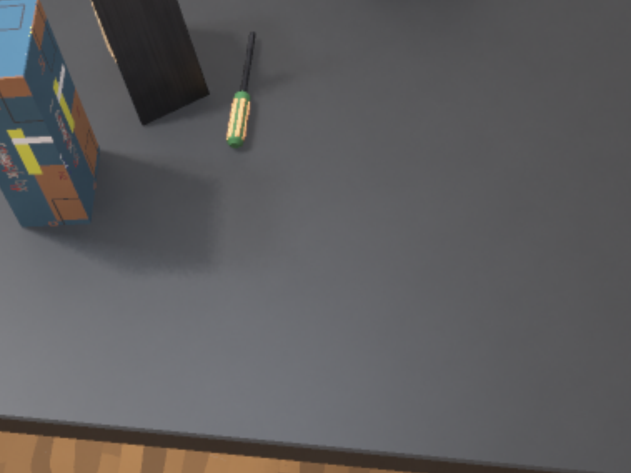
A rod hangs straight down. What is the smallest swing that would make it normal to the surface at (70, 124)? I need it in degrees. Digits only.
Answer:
90
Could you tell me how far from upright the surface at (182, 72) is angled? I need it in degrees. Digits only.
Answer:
16
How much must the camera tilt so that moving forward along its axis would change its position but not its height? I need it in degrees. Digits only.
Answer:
57
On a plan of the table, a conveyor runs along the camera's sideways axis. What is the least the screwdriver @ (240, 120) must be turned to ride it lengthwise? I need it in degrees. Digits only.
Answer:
85
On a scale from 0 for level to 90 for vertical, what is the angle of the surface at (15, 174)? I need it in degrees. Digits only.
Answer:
90
